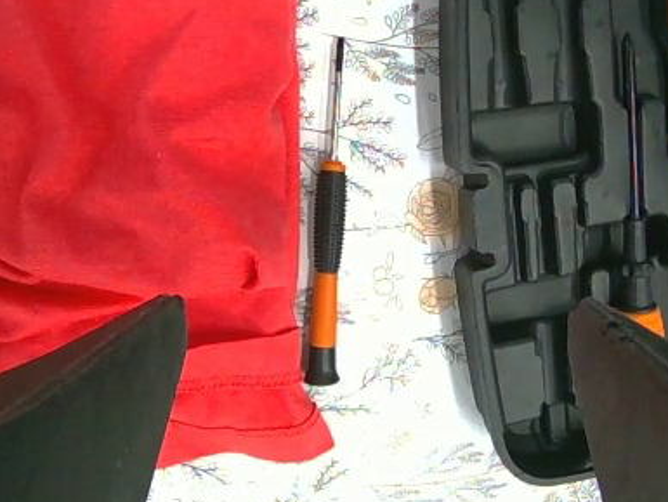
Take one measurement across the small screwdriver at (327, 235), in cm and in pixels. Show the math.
Real span ≈ 14.5 cm
Edges: (320, 385), (337, 36)
Apparent span = √((337 - 320)² + (385 - 36)²) = 349 px
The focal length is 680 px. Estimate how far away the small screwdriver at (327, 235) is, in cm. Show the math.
Depth = focal length × real span / apparent span = 680 × 14.5 / 349 = 28.3 cm
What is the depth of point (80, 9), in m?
0.231
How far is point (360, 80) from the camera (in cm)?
28.3
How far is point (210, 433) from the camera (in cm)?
27.7
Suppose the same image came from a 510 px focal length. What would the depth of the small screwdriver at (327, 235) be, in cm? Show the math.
Depth = focal length × real span / apparent span = 510 × 14.5 / 349 = 21.2 cm
